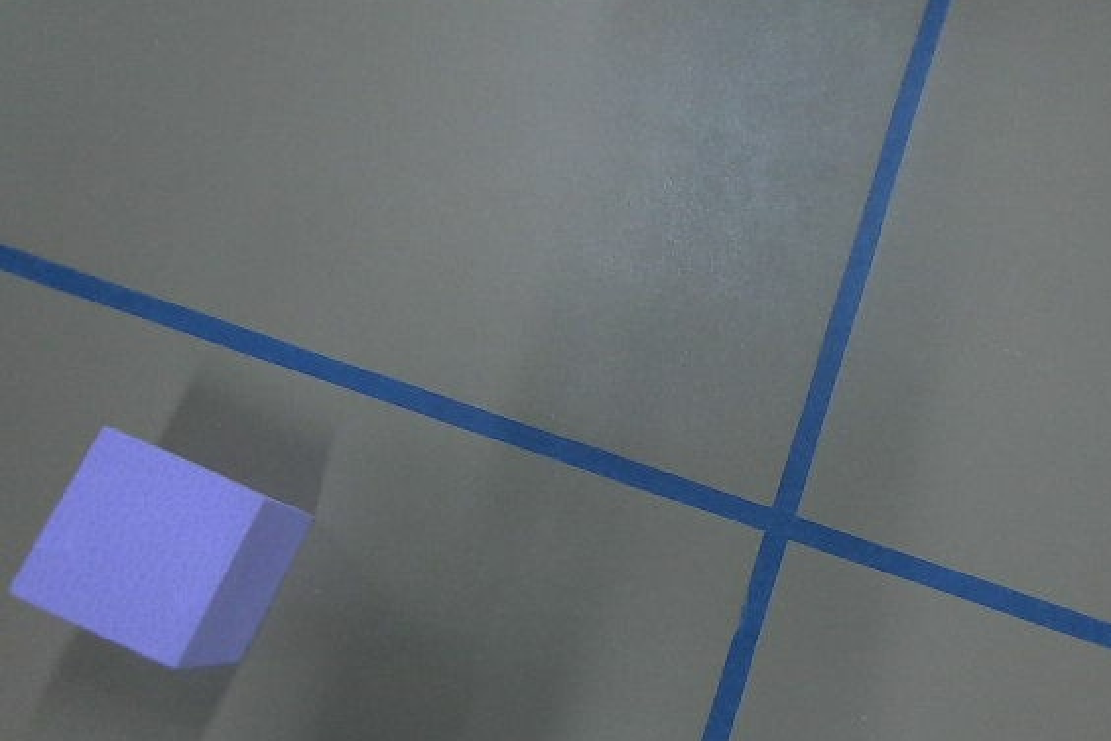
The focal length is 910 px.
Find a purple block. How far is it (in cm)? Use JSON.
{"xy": [164, 556], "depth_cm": 29.9}
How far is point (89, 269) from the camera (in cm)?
37.7
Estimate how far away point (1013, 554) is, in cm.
38.2
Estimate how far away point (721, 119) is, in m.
0.413
